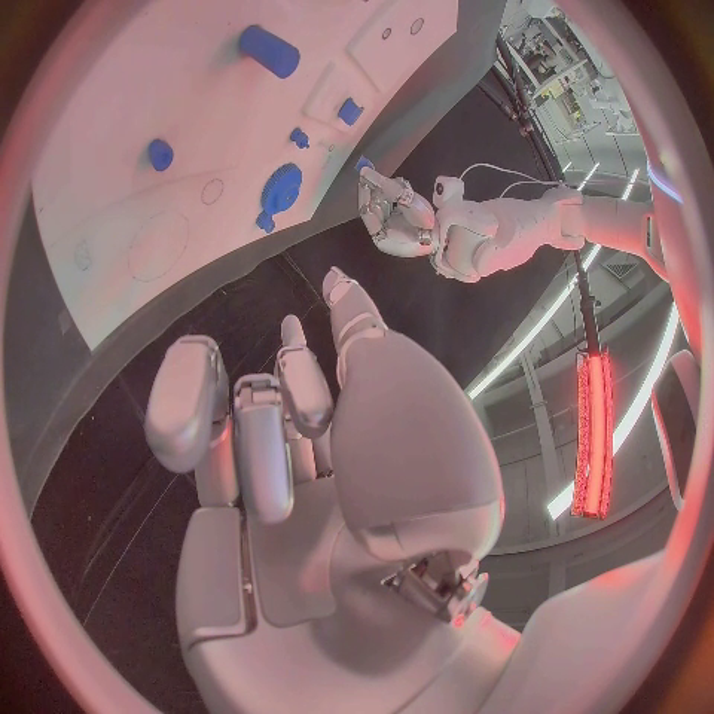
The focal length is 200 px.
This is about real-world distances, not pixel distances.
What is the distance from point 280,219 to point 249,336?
59.3cm

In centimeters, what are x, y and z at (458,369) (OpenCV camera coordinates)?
(70.7, 6.8, 119.4)

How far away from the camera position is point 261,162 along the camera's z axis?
159 millimetres

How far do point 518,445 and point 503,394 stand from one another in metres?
0.591

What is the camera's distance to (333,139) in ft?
0.716

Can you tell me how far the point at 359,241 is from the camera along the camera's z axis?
89.4cm

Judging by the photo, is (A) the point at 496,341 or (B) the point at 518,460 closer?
(A) the point at 496,341

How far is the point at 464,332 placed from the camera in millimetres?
1072

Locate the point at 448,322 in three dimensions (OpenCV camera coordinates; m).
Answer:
(0.557, -0.157, 1.054)

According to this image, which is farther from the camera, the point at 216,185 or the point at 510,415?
the point at 510,415

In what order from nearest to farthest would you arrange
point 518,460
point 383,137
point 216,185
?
1. point 216,185
2. point 383,137
3. point 518,460

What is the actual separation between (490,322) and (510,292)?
195 mm

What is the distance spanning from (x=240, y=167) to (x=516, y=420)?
3.042 meters

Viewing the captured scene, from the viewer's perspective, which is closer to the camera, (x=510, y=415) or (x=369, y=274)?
(x=369, y=274)

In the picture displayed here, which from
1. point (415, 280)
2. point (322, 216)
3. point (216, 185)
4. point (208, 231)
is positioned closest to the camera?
point (216, 185)

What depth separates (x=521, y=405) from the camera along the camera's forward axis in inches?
79.72

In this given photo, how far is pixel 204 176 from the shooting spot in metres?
0.115

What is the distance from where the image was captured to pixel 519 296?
3.080ft

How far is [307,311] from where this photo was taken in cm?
101.0

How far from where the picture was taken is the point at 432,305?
102.3 centimetres

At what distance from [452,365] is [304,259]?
101.2cm

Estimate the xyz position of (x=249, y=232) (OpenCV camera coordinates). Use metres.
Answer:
(-0.141, -0.139, 0.240)

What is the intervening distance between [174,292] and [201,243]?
63 mm
